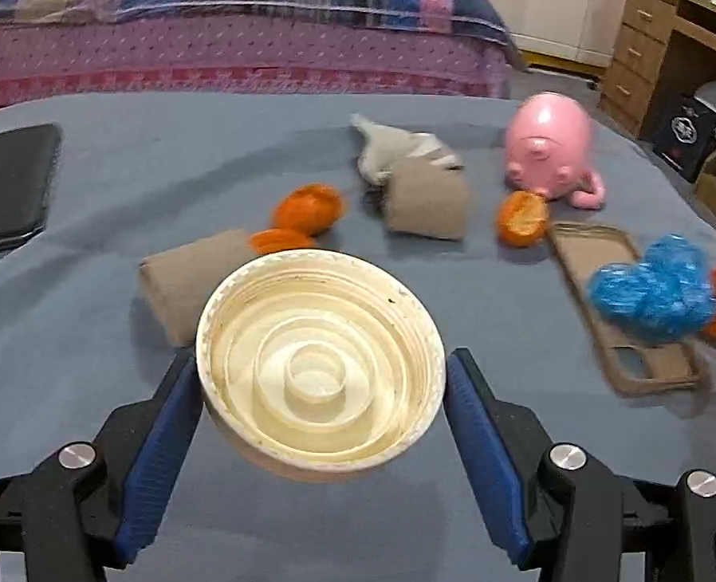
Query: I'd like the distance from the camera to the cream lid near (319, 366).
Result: ~12.0 cm.
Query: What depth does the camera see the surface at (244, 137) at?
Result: ~37.5 cm.
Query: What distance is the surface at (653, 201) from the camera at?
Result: ~41.0 cm.
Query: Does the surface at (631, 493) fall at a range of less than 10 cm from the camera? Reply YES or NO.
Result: YES.
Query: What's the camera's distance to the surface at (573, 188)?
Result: ~37.5 cm.
